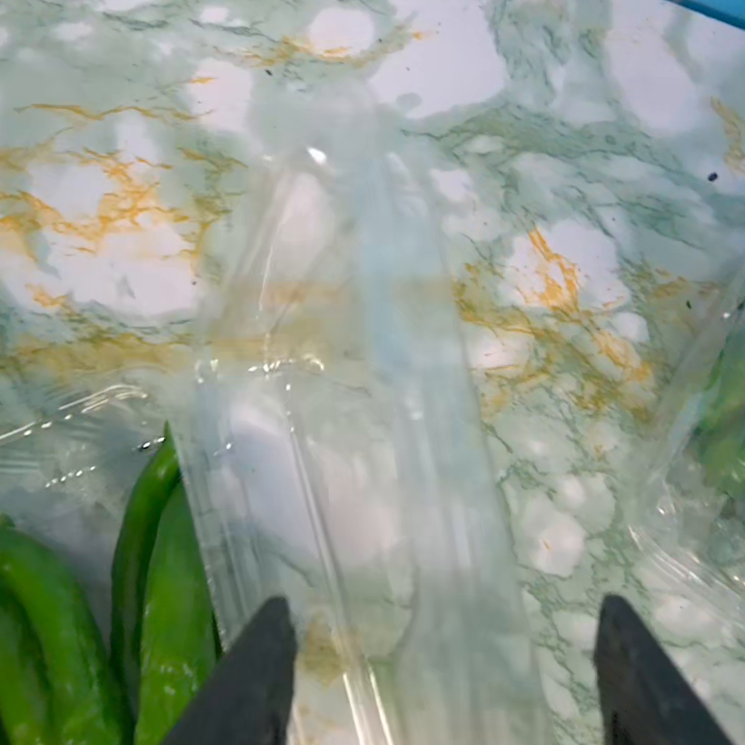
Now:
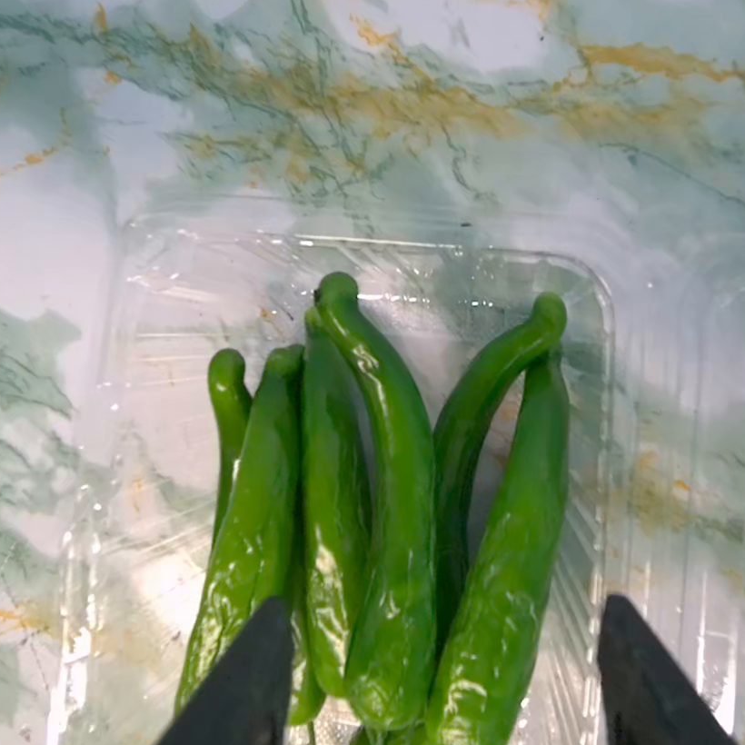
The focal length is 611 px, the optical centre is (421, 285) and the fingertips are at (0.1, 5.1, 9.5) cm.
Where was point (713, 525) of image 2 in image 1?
[374, 661]
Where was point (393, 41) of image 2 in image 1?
[66, 301]
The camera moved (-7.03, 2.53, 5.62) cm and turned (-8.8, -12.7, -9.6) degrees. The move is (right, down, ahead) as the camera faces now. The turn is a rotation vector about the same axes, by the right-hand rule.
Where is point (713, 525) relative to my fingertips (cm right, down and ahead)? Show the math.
Match in image 1: (374, 661)
Lens distortion: small
Corrected for the turn = (374, 661) rotated by (8.8, 12.7, 9.6) degrees = (458, 540)
Shift in x = 458 − 713 = -255 px
Pixels from centre = 458 − 421 = 37 px
Depth = (focal length × move right − pixels from centre × move ahead) ÷ shift = (611 × (-7.03) − 37 × 5.62) ÷ (-255) = (-4295.33 − 207.94) ÷ (-255) = -4503.27 ÷ (-255) = 17.7 cm
Right of the camera ≈ 8.4 cm
Down from the camera ≈ 6.5 cm
From the fingertips = (right, down, depth) − fingertips = (8.4, 6.5, 17.7) − (0.1, 5.1, 9.5) = (8.3, 1.4, 8.2) cm
Between the fingers? no
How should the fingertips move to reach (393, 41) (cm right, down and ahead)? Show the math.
Match in image 1: (66, 301)
Lens distortion: small
Corrected for the turn = (66, 301) rotated by (8.8, 12.7, 9.6) degrees = (235, 166)
Shift in x = 235 − 393 = -158 px
Pixels from centre = 235 − 421 = -186 px
Depth = (focal length × move right − pixels from centre × move ahead) ÷ shift = (611 × (-7.03) − (-186) × 5.62) ÷ (-158) = (-4295.33 − (-1045.32)) ÷ (-158) = -3250.01 ÷ (-158) = 20.6 cm
Right of the camera ≈ -1.0 cm
Down from the camera ≈ -7.7 cm
From the fingertips = (right, down, depth) − fingertips = (-1.0, -7.7, 20.6) − (0.1, 5.1, 9.5) = (-1.1, -12.8, 11.1) cm
Between the fingers? no
